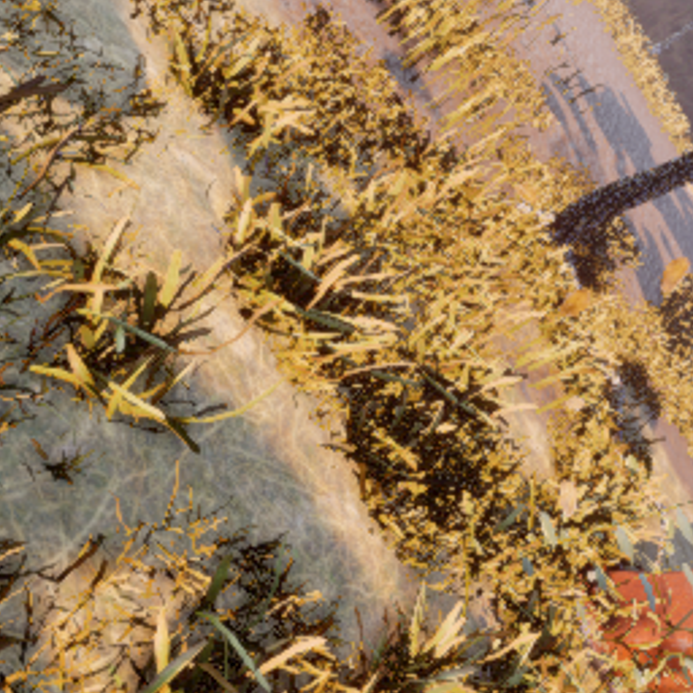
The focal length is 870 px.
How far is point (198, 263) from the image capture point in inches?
320

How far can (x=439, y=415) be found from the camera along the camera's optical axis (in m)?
9.34

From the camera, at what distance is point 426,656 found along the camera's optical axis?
24.6ft

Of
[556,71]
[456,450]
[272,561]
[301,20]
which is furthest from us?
[556,71]

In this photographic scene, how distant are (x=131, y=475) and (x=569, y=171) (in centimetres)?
1749

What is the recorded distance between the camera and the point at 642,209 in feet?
91.1

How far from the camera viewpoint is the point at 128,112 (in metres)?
8.52

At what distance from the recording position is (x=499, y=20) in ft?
77.9

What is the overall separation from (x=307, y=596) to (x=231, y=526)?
879 millimetres

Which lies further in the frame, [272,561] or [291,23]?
[291,23]

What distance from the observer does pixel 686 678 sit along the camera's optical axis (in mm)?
11142

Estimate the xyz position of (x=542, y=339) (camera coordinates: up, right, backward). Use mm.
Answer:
(172, 3660, -15619)

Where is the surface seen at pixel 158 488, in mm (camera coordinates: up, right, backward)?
(-989, -1310, -6600)

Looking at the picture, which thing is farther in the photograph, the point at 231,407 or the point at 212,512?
the point at 231,407

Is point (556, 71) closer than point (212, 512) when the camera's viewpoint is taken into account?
No

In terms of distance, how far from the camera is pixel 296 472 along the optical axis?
7822mm

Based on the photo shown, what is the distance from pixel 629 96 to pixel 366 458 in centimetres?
3481

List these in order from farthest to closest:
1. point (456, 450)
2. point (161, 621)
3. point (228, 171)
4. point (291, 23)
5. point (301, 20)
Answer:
point (301, 20)
point (291, 23)
point (456, 450)
point (228, 171)
point (161, 621)

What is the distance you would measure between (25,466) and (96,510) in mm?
548

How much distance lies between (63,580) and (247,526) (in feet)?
5.21

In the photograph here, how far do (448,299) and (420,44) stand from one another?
691cm

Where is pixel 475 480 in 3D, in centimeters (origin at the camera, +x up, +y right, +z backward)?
(-153, 156, -1021)

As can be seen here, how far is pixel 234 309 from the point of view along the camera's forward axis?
8213 mm
